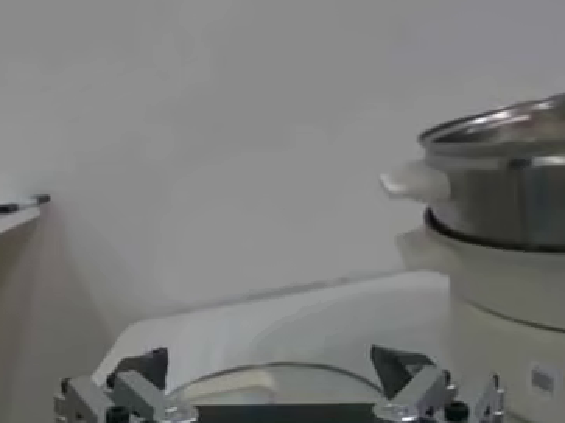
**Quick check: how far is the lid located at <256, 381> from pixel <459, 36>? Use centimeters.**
Approximately 50.9 cm.

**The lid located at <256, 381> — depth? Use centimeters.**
Approximately 52.4 cm.

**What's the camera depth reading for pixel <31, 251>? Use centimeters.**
Approximately 77.9 cm.

